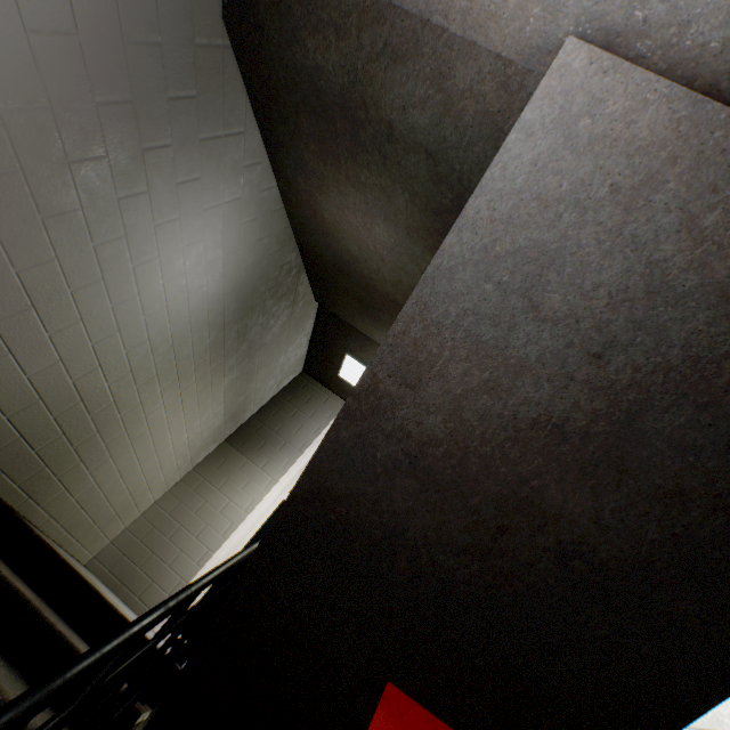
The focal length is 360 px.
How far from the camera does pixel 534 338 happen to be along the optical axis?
3.69 ft

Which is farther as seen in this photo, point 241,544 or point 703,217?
point 241,544

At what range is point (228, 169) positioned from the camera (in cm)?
222

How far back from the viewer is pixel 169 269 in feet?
7.50

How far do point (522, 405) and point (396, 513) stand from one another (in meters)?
0.61

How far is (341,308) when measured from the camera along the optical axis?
4176 millimetres

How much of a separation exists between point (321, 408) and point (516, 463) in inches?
171

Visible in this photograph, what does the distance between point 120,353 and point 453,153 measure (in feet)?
7.39

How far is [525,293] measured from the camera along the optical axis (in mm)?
1112

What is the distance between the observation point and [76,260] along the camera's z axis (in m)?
1.77

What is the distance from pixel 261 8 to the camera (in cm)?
158

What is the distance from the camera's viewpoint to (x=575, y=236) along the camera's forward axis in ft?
3.44

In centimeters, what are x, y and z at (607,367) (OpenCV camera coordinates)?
(72, 1, 108)

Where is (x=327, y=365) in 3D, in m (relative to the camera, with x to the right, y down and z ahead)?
(-0.54, 0.01, 5.32)

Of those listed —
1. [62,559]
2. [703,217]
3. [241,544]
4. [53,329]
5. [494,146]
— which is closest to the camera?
[703,217]

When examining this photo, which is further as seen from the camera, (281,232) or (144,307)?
(281,232)

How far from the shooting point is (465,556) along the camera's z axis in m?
1.31

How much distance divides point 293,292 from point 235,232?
135 centimetres

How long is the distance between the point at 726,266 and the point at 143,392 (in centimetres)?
322

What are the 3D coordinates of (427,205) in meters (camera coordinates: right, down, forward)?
(0.32, -0.82, 1.89)

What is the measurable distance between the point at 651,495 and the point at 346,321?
3668 mm

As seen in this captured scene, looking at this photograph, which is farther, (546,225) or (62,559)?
(62,559)

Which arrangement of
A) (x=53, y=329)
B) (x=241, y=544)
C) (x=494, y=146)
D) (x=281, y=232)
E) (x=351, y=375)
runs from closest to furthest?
(x=494, y=146), (x=53, y=329), (x=281, y=232), (x=241, y=544), (x=351, y=375)
